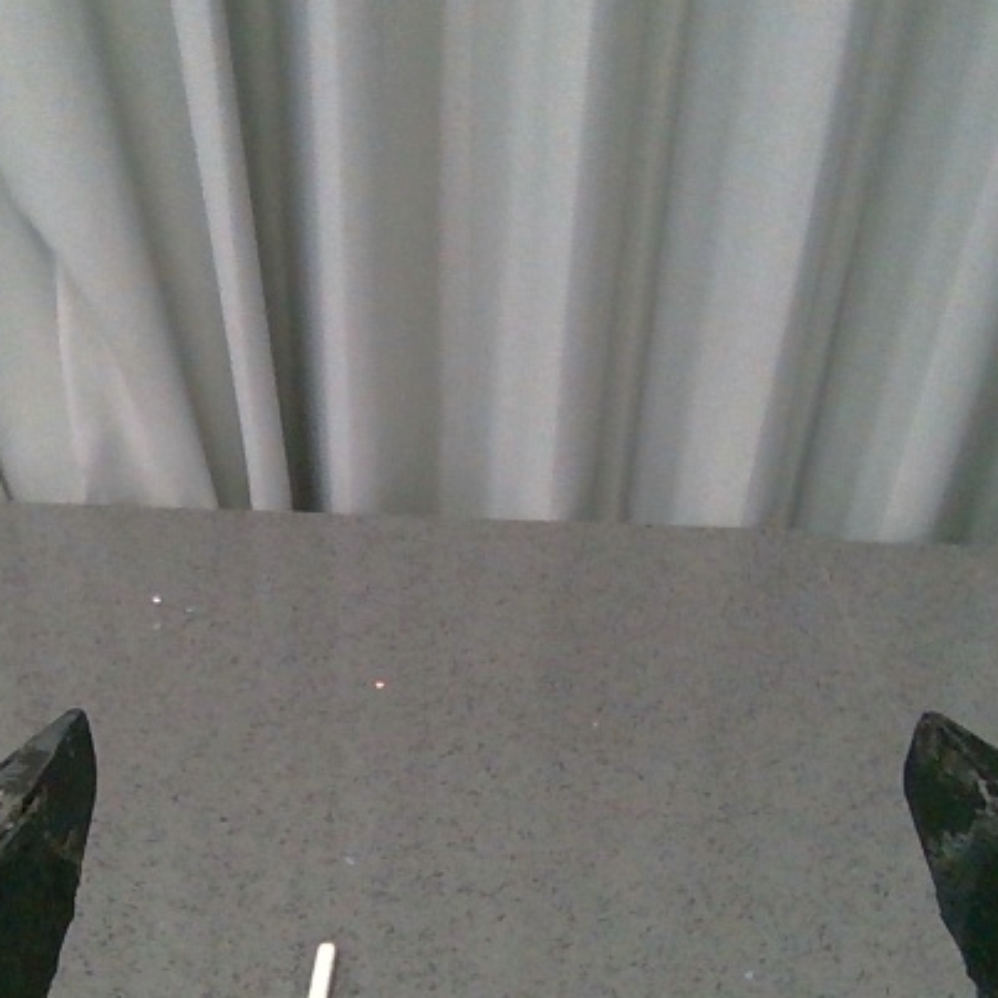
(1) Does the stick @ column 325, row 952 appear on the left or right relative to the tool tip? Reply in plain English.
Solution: I'm going with left.
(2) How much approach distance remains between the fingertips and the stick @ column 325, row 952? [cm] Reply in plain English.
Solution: Close to 17.8 cm.
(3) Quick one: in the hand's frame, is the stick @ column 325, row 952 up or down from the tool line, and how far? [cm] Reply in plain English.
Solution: Go 27.9 cm down.
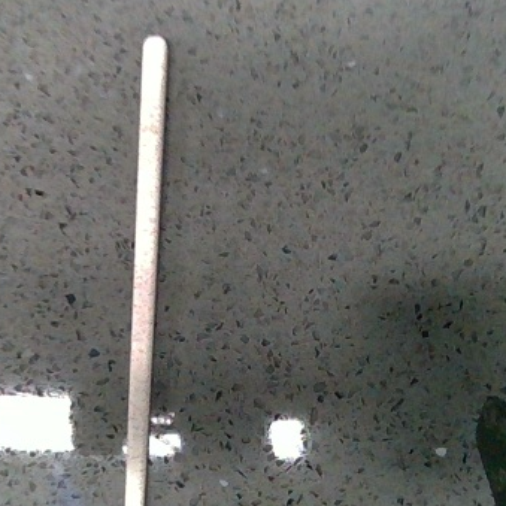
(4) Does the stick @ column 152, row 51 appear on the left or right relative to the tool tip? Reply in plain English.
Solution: I'm going with left.
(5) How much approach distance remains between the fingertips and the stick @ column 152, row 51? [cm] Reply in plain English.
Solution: Close to 11.0 cm.
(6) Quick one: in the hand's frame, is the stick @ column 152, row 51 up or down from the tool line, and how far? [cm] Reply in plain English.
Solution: Go 4.0 cm up.
